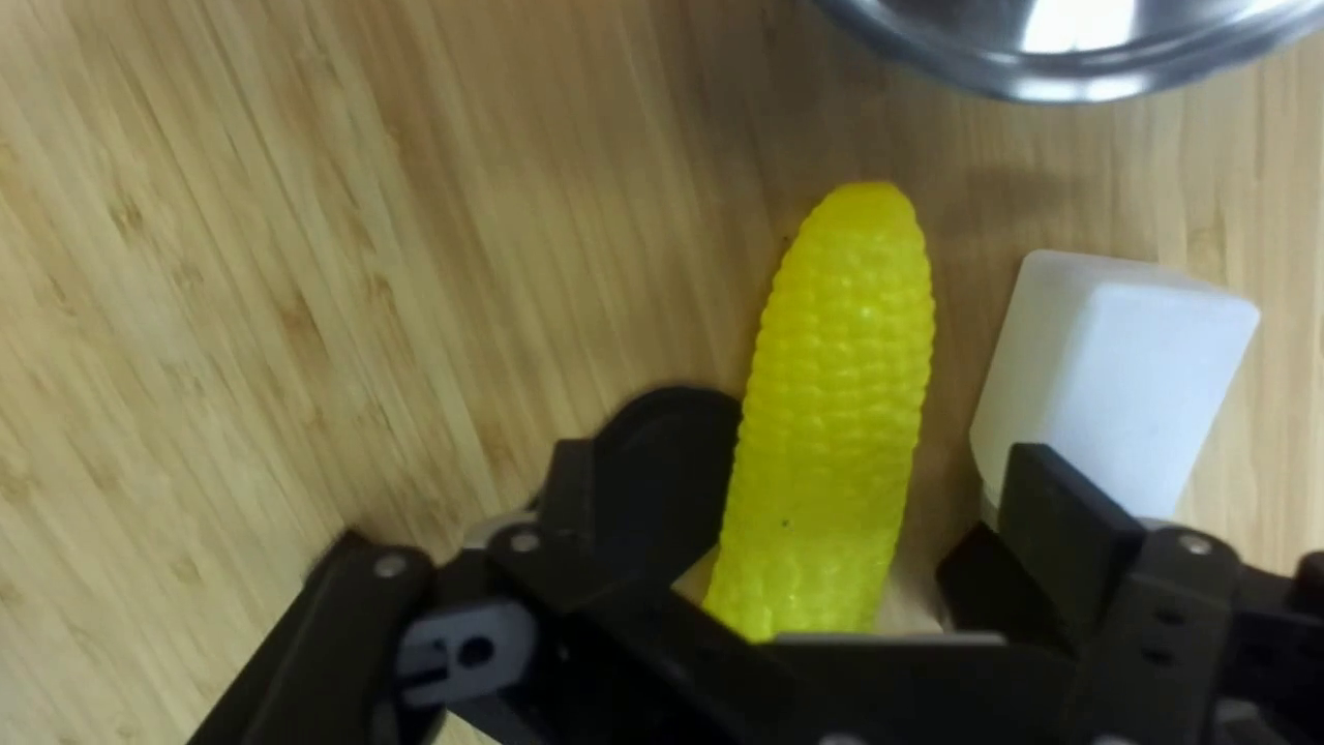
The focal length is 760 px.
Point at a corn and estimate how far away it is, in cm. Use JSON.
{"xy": [828, 414], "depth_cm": 17.2}
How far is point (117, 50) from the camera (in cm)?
18.1
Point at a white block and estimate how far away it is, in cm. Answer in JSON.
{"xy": [1129, 374], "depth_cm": 16.2}
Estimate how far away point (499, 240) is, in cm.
19.5
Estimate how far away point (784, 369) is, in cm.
17.6
